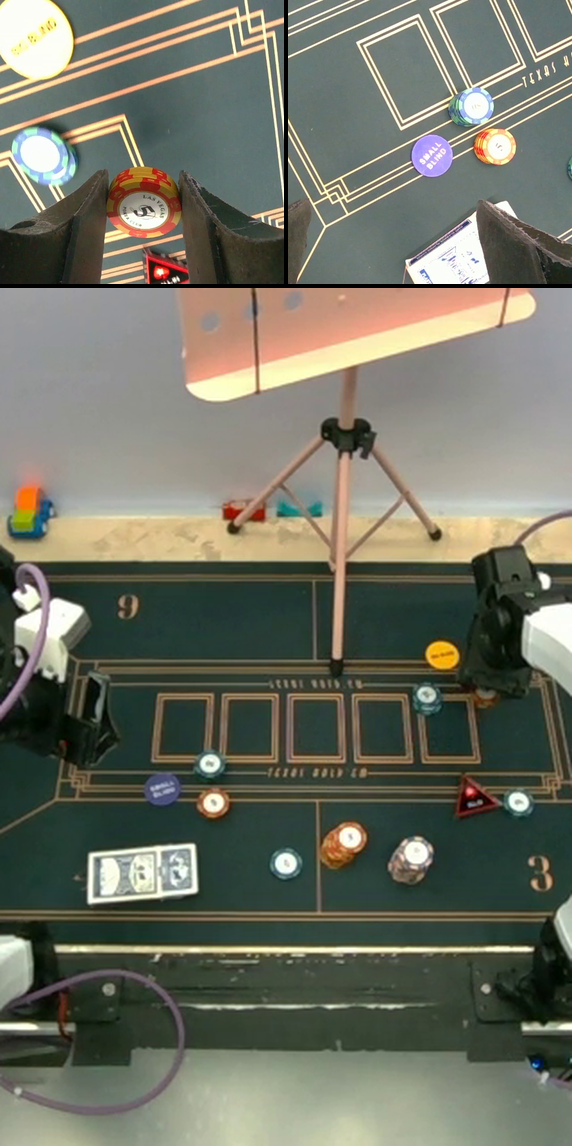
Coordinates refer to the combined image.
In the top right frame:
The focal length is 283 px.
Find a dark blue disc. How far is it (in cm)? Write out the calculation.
Pixel: (431, 155)
Opposite edges: (410, 156), (453, 156)
Apparent size = 453 - 410 = 43 px
Physical size: about 4.8 cm
Depth = focal length * physical size / apparent size = 283 * 4.8 / 43 = 31.6 cm
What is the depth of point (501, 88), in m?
0.332
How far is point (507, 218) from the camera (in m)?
0.112
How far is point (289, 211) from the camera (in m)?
0.122
